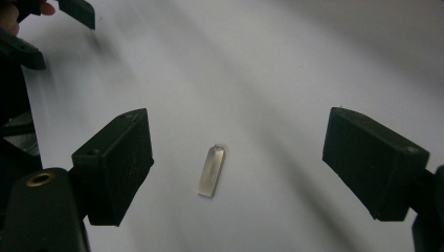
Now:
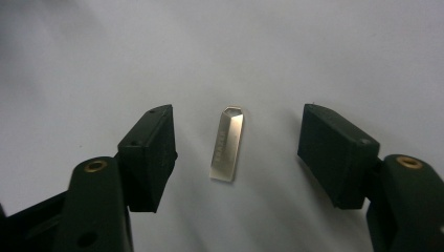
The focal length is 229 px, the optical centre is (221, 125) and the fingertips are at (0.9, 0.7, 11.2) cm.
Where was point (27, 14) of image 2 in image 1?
[87, 67]
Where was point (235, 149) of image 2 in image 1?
[215, 172]
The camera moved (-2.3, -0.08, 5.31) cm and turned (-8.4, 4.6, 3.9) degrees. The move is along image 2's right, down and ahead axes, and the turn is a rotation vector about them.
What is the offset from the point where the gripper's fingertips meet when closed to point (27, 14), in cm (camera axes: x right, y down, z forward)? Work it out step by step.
In image 1: (87, 67)
Lens distortion: small
With the camera's turn undone = (87, 67) rotated by (8.4, -4.6, -3.9) degrees = (48, 36)
Disparity in y = 36 - 14 = 22 px
Pixels from centre = 36 - 125 = -89 px
Depth = (focal length · move down - pixels from centre · move ahead) / disparity = (229 · (-0.08) - (-89) · 5.31) / 22 = (-18.32 - (-472.59)) / 22 = 454.27 / 22 = 20.6 cm
Right of the camera ≈ -17.6 cm
Down from the camera ≈ -10.2 cm
From the fingertips = (right, down, depth) - fingertips = (-17.6, -10.2, 20.6) - (0.9, 0.7, 11.2) = (-18.5, -10.9, 9.4) cm
Between the fingers? no
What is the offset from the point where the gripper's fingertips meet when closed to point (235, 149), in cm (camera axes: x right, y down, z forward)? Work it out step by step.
In image 1: (215, 172)
Lens distortion: small
With the camera's turn undone = (215, 172) rotated by (8.4, -4.6, -3.9) degrees = (199, 139)
Disparity in x = 199 - 235 = -36 px
Pixels from centre = 199 - 221 = -22 px
Depth = (focal length · move right - pixels from centre · move ahead) / disparity = (229 · (-2.3) - (-22) · 5.31) / (-36) = (-526.7 - (-116.82)) / (-36) = -409.88 / (-36) = 11.4 cm
Right of the camera = (x - centre x) · depth / focal length = (235 - 221) · 11.4 / 229 = 0.7 cm
Down from the camera = (y - centre y) · depth / focal length = (149 - 125) · 11.4 / 229 = 1.2 cm
From the fingertips = (right, down, depth) - fingertips = (0.7, 1.2, 11.4) - (0.9, 0.7, 11.2) = (-0.2, 0.5, 0.2) cm
Between the fingers? yes
